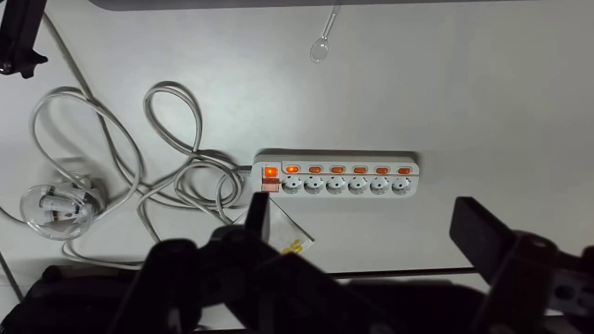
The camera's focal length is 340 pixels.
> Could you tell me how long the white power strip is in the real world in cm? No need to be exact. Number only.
31
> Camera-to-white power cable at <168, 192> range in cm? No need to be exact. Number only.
67
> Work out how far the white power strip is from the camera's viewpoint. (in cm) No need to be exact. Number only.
64
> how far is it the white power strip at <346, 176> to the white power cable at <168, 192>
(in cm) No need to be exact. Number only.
35
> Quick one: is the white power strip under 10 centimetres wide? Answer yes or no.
Yes.
